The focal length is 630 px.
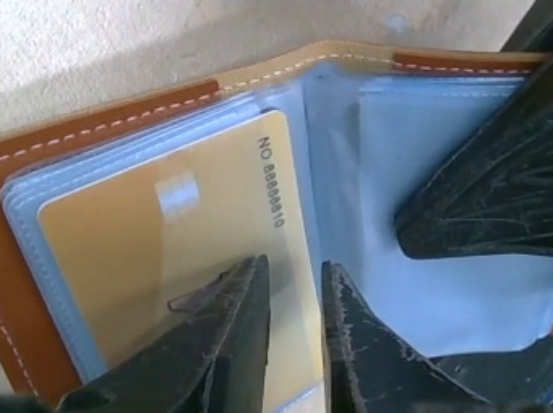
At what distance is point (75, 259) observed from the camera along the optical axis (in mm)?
136

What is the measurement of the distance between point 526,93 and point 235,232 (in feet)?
0.241

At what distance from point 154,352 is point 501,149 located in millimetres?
78

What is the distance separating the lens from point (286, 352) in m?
0.179

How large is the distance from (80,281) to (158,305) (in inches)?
0.78

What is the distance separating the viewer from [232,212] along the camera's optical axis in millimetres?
151

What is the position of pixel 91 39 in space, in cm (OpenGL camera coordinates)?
(-4.0, 3.6, -13.9)

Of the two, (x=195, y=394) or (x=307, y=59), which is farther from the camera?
(x=307, y=59)

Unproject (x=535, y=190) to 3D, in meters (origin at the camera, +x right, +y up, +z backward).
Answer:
(0.056, 0.003, -0.132)

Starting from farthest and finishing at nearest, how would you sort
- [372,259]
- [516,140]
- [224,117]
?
[372,259] > [224,117] > [516,140]

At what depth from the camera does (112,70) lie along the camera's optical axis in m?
0.142

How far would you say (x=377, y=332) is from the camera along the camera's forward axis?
98 millimetres

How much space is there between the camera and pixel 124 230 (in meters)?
0.139

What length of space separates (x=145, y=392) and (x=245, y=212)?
79 mm

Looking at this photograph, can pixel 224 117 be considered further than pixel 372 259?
No

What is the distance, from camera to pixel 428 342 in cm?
17.9

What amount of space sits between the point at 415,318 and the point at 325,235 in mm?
35

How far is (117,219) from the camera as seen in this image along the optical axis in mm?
138

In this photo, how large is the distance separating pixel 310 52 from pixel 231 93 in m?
0.025

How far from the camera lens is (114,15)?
0.459 feet

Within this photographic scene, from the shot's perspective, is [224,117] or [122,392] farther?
[224,117]

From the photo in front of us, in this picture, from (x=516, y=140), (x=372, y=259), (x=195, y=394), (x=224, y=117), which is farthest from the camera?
(x=372, y=259)

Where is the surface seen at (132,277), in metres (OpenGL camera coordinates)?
(-0.032, -0.016, -0.144)
